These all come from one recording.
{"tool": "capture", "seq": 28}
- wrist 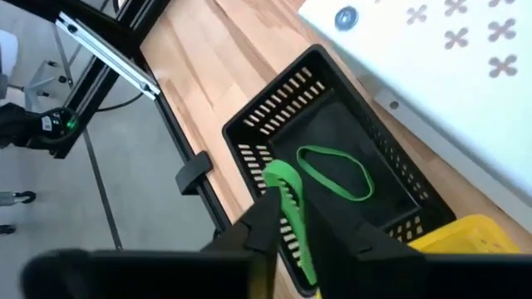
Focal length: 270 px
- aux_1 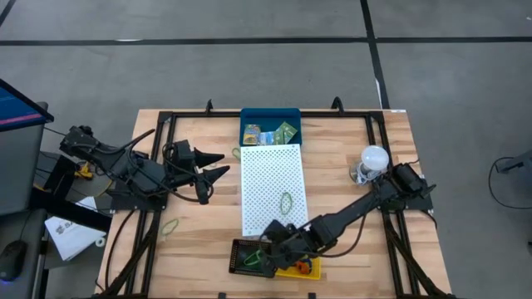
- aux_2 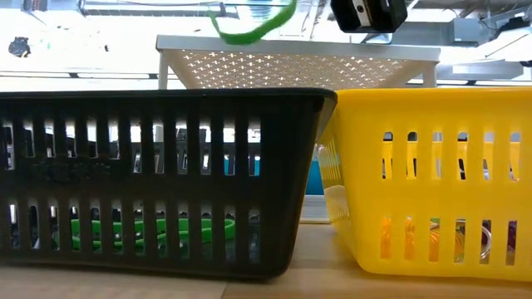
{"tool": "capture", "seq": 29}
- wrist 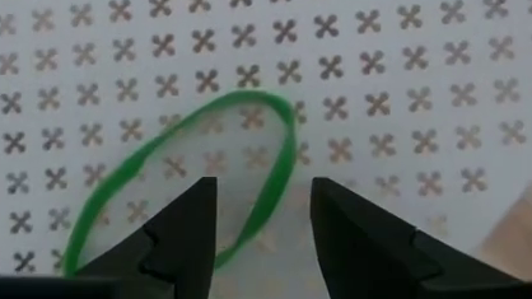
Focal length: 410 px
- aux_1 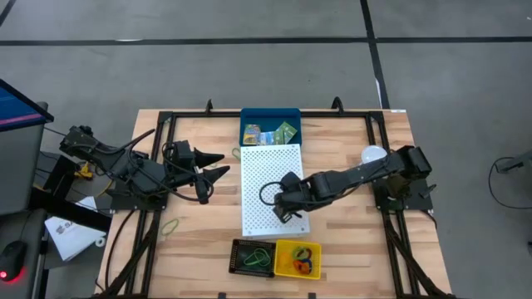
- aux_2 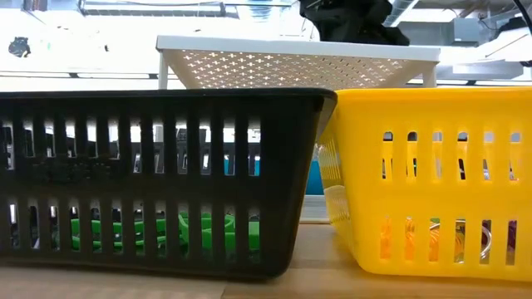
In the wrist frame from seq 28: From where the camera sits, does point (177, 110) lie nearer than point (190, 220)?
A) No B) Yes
B)
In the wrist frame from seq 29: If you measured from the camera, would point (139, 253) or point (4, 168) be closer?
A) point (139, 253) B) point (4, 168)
A)
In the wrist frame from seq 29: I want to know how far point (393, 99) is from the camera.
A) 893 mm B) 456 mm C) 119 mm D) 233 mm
C)
